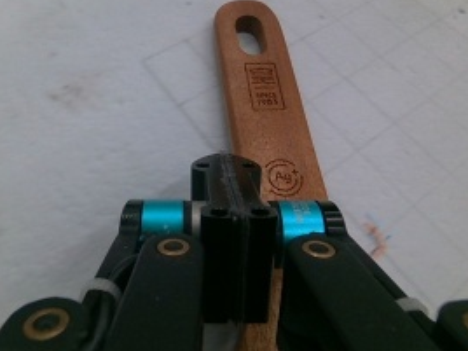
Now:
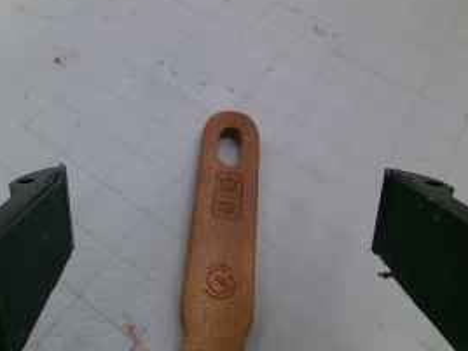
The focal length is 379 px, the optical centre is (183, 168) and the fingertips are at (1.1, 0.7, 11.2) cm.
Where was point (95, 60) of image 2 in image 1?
out of view
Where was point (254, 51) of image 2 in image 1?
out of view
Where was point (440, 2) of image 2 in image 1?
out of view
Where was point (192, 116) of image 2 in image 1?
[450, 39]
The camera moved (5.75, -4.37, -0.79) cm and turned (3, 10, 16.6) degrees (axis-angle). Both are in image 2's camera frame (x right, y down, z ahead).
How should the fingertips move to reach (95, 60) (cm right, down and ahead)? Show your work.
Match in image 1: out of view, so can't triangulate
Estimated depth ≈ 19.4 cm
Right of the camera = (x - centre x) * depth / focal length = (95 - 183) * 19.4 / 379 = -4.5 cm
Down from the camera = (y - centre y) * depth / focal length = (60 - 168) * 19.4 / 379 = -5.5 cm
From the fingertips = (right, down, depth) - fingertips = (-4.5, -5.5, 19.4) - (1.1, 0.7, 11.2) = (-5.6, -6.2, 8.2) cm
Would closing now pinch that exact spot? no
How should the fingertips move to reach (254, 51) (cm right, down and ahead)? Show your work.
Match in image 1: out of view, so can't triangulate
Estimated depth ≈ 20.5 cm
Right of the camera = (x - centre x) * depth / focal length = (254 - 183) * 20.5 / 379 = 3.8 cm
Down from the camera = (y - centre y) * depth / focal length = (51 - 168) * 20.5 / 379 = -6.3 cm
From the fingertips = (right, down, depth) - fingertips = (3.8, -6.3, 20.5) - (1.1, 0.7, 11.2) = (2.7, -7.0, 9.3) cm
Would closing now pinch that exact spot? no
